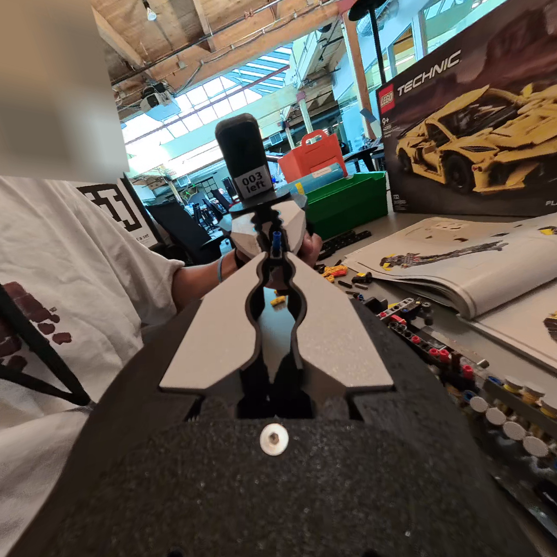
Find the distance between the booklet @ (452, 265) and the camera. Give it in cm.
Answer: ~25.9 cm.
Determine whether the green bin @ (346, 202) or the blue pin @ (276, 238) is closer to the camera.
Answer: The blue pin.
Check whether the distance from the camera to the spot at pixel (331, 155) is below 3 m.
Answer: Yes.
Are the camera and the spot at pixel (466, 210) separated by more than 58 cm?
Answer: No.
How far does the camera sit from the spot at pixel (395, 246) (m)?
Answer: ~0.421 m.
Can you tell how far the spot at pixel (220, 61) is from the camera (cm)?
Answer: ~422.2 cm.
